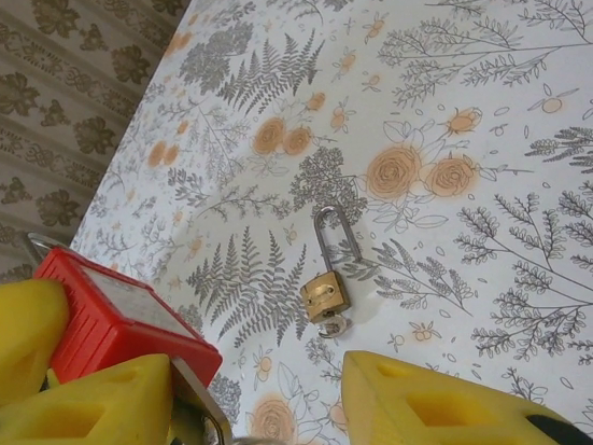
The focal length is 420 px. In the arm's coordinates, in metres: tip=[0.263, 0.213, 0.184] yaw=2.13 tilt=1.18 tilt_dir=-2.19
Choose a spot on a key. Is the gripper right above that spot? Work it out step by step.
Key: at (201, 411)
Where the gripper would land: (501, 427)
Error right in the image ≈ -0.011 m
Error up in the image ≈ -0.007 m (measured in the arm's xy plane; from this camera angle, the point appears above the landing spot)
Image right, in the arm's axes = (cos(yaw), sin(yaw)) = (cos(2.13), sin(2.13)) = (-0.531, 0.848)
Image up, in the arm's axes = (-sin(yaw), cos(yaw)) = (-0.848, -0.531)
Move = error right × image right + error up × image up = -0.011 × (-0.531, 0.848) + (-0.007) × (-0.848, -0.531) = (0.012, -0.006) m
Target = tip + move = (0.263, 0.213) + (0.012, -0.006) = (0.275, 0.207) m
Distance to move = √(0.012² + (-0.006)²) = 0.013 m
Lined up (within 0.02 m)? 0.013 < 0.02, so yes
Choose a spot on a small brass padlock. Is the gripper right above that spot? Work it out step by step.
Small brass padlock: at (325, 293)
Where the gripper would land: (501, 427)
Error right in the image ≈ -0.080 m
Error up in the image ≈ 0.088 m
Image right, in the arm's axes = (cos(yaw), sin(yaw)) = (cos(2.13), sin(2.13)) = (-0.531, 0.848)
Image up, in the arm's axes = (-sin(yaw), cos(yaw)) = (-0.848, -0.531)
Move = error right × image right + error up × image up = -0.080 × (-0.531, 0.848) + 0.088 × (-0.848, -0.531) = (-0.032, -0.115) m
Target = tip + move = (0.263, 0.213) + (-0.032, -0.115) = (0.231, 0.098) m
Distance to move = √((-0.032)² + (-0.115)²) = 0.119 m
Lined up (within 0.02 m)? 0.119 ≥ 0.02, so no
